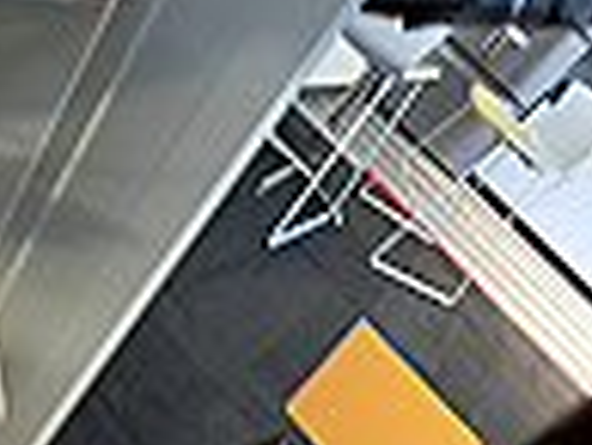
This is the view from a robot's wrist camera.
point x=479, y=435 → point x=479, y=307 length (centimetres): 82.3
distance point x=9, y=76 to point x=259, y=76 (centimetres): 54.5
point x=570, y=137 camera distance (centimetres): 210.5
farther target (point x=51, y=234, point x=479, y=307): point x=479, y=307
estimated 3D distance, point x=64, y=362 to point x=570, y=137 (centimetres): 200.7
point x=259, y=76 distance from viewpoint (centimetres): 60.0
